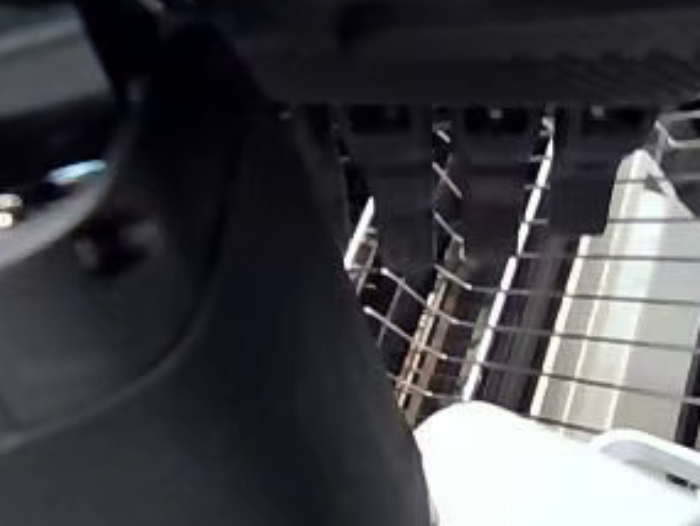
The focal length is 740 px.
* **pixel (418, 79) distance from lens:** 71 mm
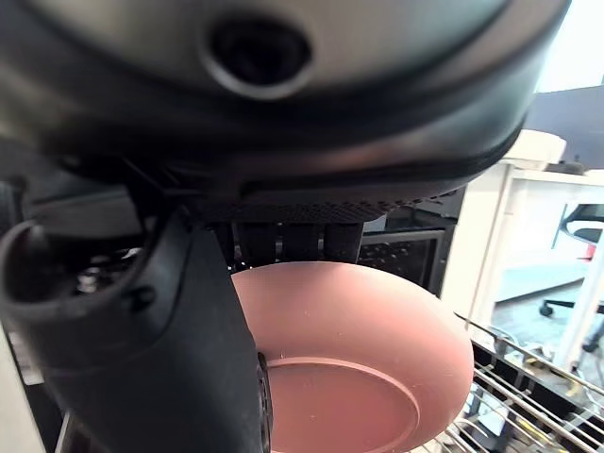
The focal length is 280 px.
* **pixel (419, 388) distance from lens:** 142 mm
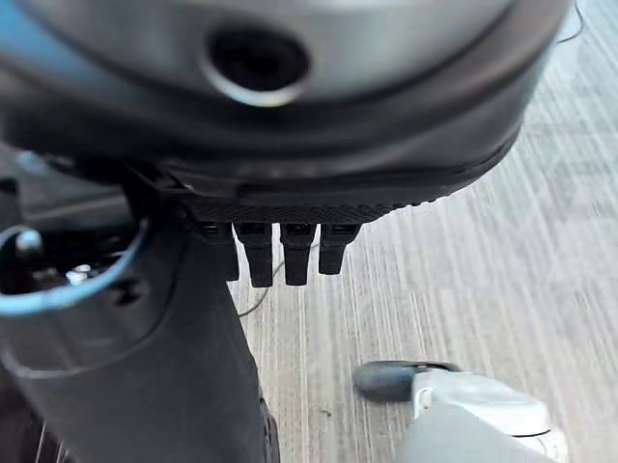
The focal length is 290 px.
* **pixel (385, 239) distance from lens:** 674 mm
